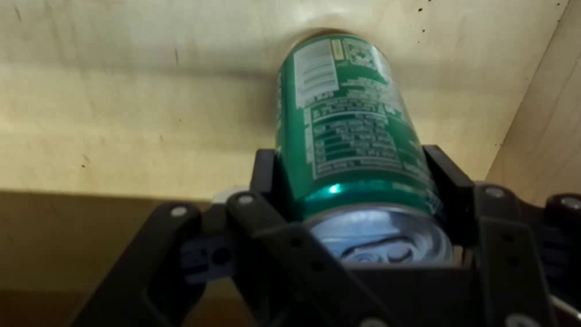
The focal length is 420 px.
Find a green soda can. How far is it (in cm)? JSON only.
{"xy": [364, 201], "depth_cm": 11.8}
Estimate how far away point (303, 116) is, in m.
0.15
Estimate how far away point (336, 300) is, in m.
0.08
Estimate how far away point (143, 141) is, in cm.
23.2
